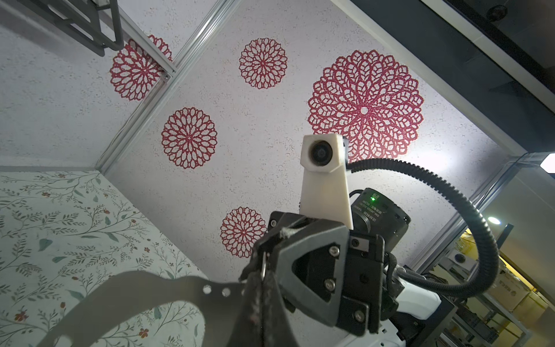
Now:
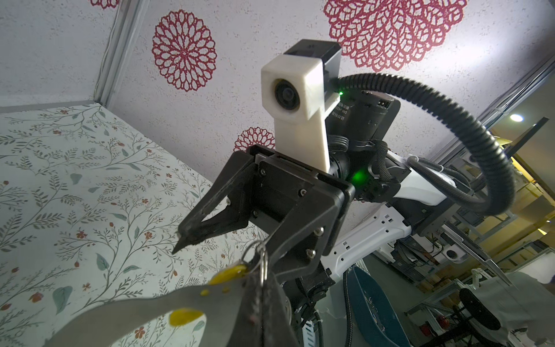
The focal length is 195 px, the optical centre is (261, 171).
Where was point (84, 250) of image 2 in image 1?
[17, 337]
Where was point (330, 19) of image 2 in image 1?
[313, 126]
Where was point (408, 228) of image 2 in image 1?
[403, 343]
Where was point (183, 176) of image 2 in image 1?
[163, 252]
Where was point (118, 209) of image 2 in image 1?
[78, 286]
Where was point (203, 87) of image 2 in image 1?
[200, 166]
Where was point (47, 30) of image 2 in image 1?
[75, 110]
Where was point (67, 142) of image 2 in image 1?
[52, 205]
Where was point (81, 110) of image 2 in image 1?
[79, 175]
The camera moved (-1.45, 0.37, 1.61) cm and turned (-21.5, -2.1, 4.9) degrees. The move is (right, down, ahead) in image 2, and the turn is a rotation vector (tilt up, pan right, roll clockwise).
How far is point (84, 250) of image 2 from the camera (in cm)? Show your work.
Match in image 1: (17, 337)
Lens distortion: small, but non-square pixels can throw off triangulation
Depth ≈ 32.2 cm
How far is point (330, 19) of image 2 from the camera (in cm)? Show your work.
Match in image 1: (313, 126)
Lens distortion: small, but non-square pixels can throw off triangulation
Depth ≈ 54.7 cm
